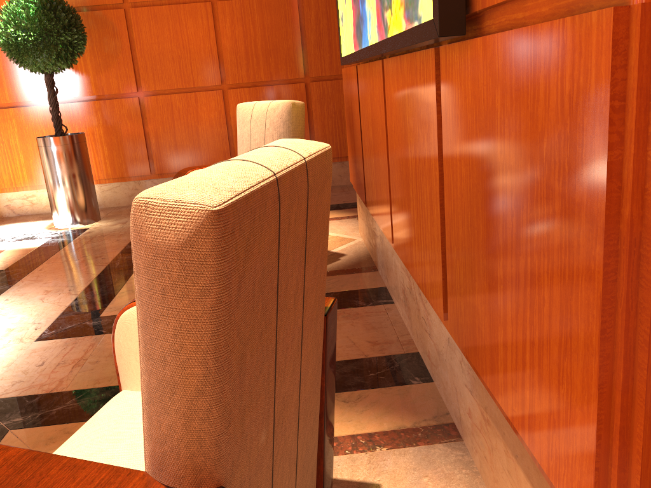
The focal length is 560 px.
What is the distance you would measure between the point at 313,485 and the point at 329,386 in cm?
23

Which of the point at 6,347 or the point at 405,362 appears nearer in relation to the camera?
the point at 405,362

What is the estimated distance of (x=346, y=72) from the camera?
3.47 meters

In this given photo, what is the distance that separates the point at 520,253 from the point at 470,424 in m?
0.77

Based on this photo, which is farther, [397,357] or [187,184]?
[397,357]

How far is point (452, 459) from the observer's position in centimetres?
159

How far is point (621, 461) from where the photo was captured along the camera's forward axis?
0.78 meters

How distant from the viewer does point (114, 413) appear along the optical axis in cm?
127

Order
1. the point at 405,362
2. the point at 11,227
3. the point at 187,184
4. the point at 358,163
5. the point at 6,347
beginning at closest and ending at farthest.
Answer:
1. the point at 187,184
2. the point at 405,362
3. the point at 6,347
4. the point at 358,163
5. the point at 11,227

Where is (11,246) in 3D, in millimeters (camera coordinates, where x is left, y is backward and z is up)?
(2463, -4423, -194)

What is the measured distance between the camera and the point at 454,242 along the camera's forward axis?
1.41 metres

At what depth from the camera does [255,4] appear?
5.26 m

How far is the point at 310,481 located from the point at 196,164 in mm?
4631

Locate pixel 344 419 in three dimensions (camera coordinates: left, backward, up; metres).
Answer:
(-0.06, -1.82, -0.64)

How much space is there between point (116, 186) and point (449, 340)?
466 cm

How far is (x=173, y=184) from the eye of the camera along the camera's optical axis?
2.23 ft

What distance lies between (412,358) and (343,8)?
1.68 meters

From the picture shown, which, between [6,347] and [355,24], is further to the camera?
[6,347]

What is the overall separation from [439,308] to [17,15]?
4290mm

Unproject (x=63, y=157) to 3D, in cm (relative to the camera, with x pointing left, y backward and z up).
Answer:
(221, -475, 54)

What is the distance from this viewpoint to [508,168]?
39.9 inches

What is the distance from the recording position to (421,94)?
1.61m

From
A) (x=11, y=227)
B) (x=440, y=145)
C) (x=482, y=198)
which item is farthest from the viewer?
(x=11, y=227)
